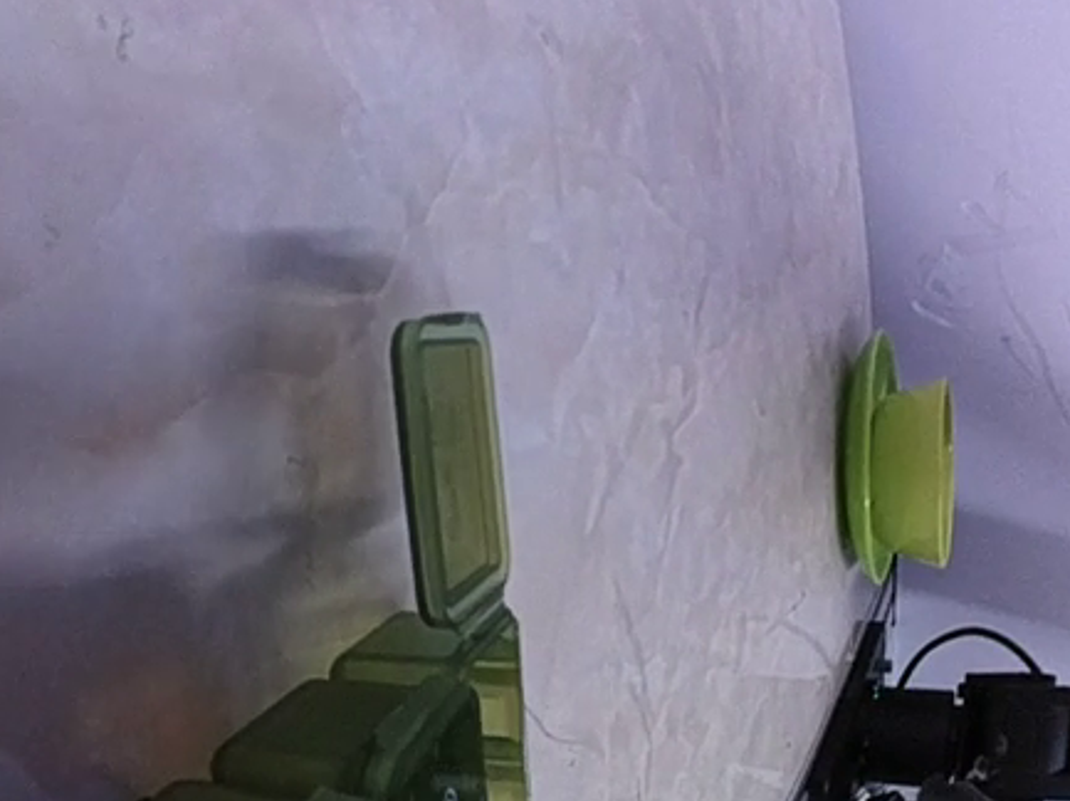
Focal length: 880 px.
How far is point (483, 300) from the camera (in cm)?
16.1
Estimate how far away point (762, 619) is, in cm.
32.5
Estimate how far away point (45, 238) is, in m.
0.085
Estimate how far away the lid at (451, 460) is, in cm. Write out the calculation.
Actual size ≈ 3.9 cm
Edges: (437, 318), (468, 623)
Apparent size = √((468 − 437)² + (623 − 318)²) = 307 px
Distance = focal length × actual size / apparent size = 880 × 3.9 / 307 = 11.2 cm
